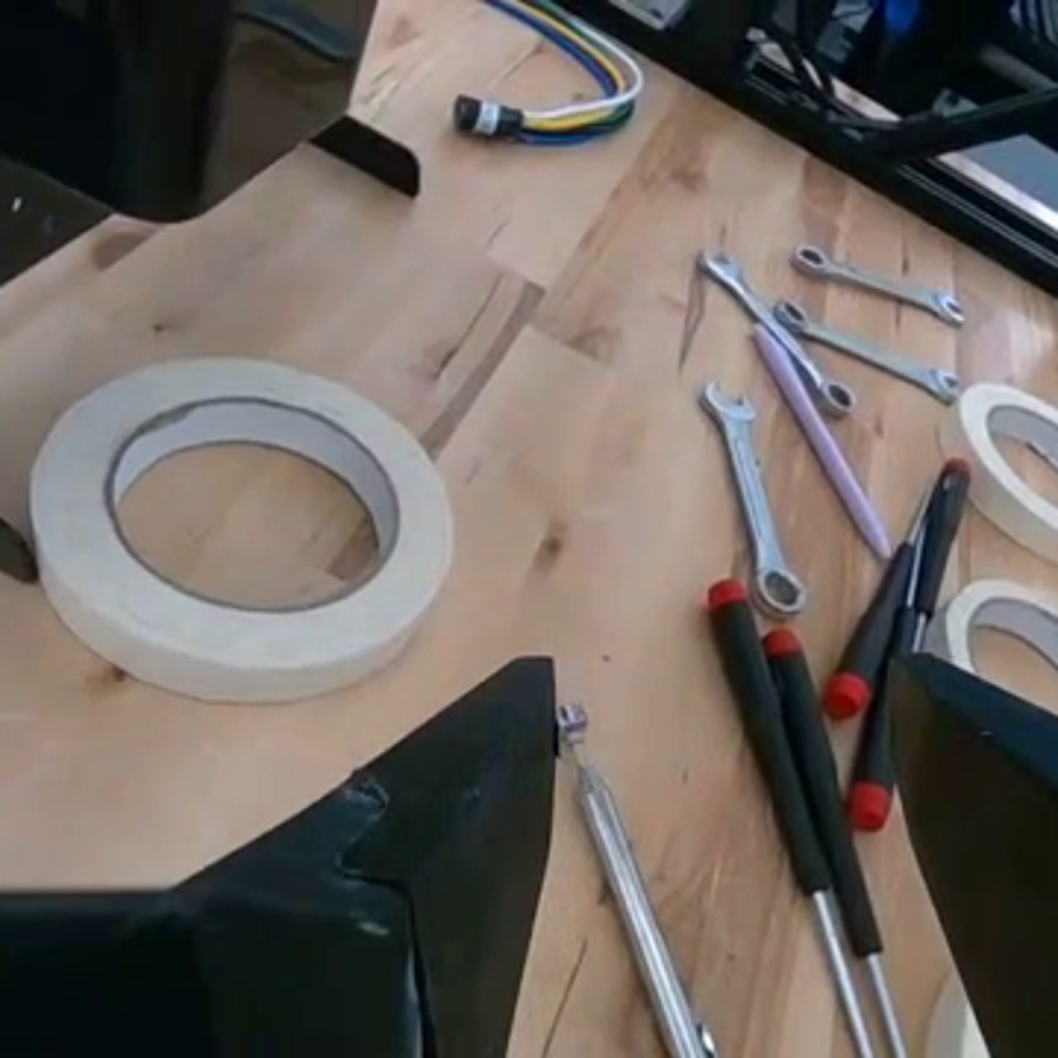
If the tape roll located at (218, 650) were moved to exactly where the silver ratchet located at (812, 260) is, would it look bigger in the photo?
(A) no
(B) yes
Answer: A
Is the silver ratchet's center x pixel coordinate greater than the tape roll's?
(A) yes
(B) no
Answer: A
In the camera image, which way does the gripper travel when it goes straight from the silver ratchet over to the tape roll: right or left?
(A) right
(B) left
Answer: B
Would the silver ratchet need a longer hook than the tape roll to pull it in to the camera?
(A) yes
(B) no
Answer: A
